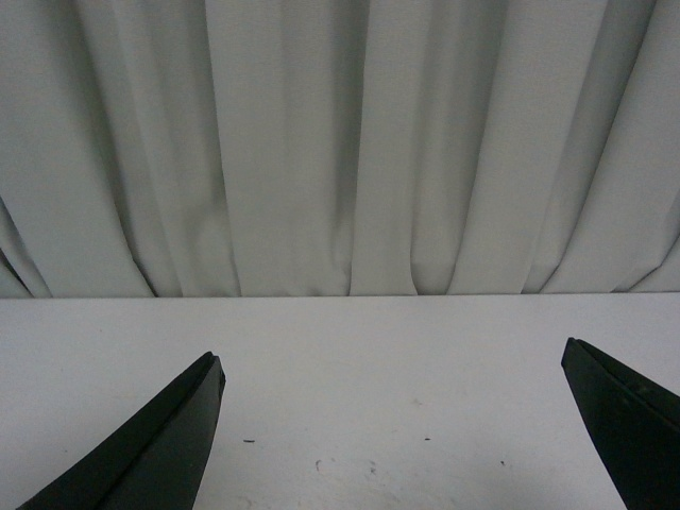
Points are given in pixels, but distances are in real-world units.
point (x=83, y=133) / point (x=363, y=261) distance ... 13 inches.
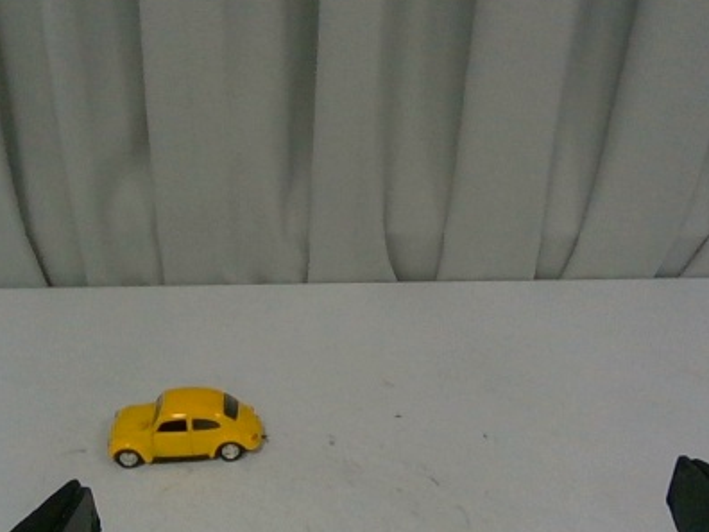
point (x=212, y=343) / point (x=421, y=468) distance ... 10 inches.
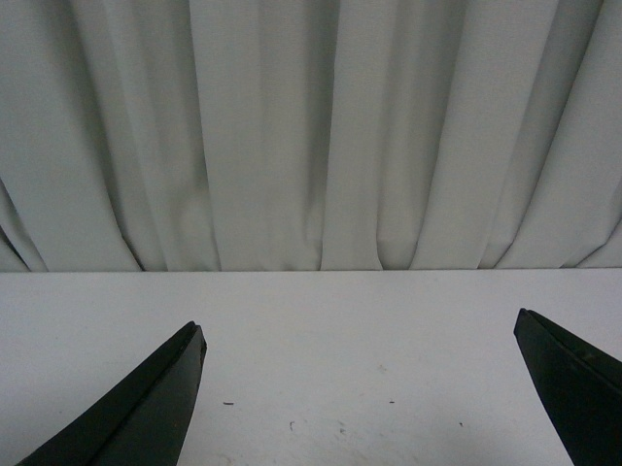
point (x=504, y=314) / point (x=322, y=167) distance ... 12 inches.
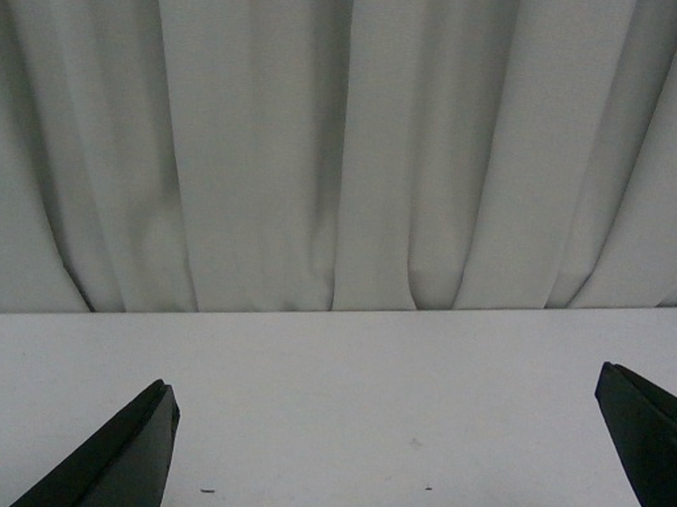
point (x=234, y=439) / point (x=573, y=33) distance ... 16 inches.
